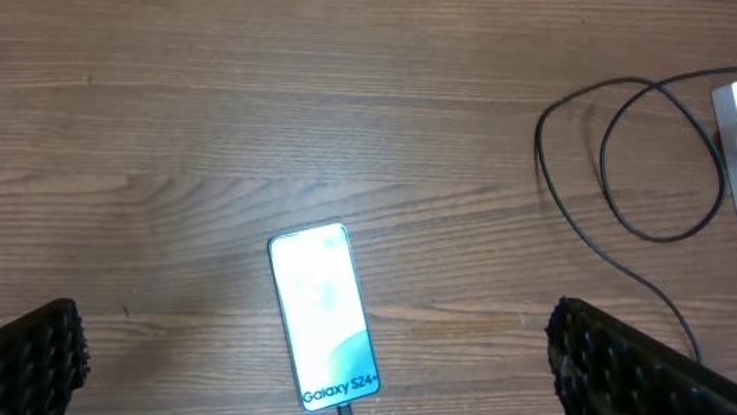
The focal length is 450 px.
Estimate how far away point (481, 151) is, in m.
0.490
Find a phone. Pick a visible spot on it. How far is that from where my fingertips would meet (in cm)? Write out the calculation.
Where the fingertips would meet: at (297, 325), depth ~ 9.5 cm
Phone: at (311, 256), depth ~ 42.5 cm
Ahead = object depth - fingertip depth = 42.5 - 9.5 = 33.0 cm
Right of the fingertips ~ 1.0 cm
Down from the fingertips ~ 5.2 cm
Total distance = sqrt(ahead**2 + right**2 + down**2) = sqrt(33.0**2 + 1.0**2 + 5.2**2) = 33.4 cm
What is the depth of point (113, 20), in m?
0.443
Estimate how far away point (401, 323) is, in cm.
43.8
